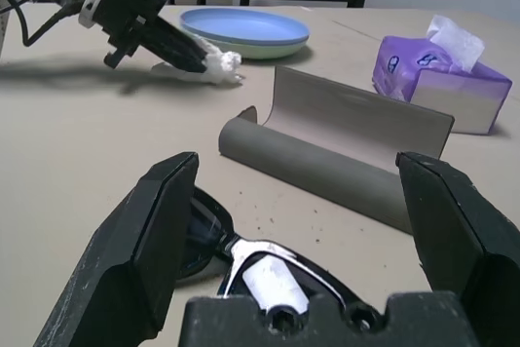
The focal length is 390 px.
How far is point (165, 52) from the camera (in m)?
0.387
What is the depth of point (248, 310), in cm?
6.1
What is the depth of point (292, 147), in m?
0.272
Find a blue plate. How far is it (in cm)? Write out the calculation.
Location: (229, 25)
Edges: (182, 20), (308, 33)
Size in the image = √((308 - 182)² + (33 - 20)²) = 127 px
Real size ≈ 18.1 cm
Distance from the camera = focal length × real size / size in the image = 390 × 18.1 / 127 = 55.6 cm
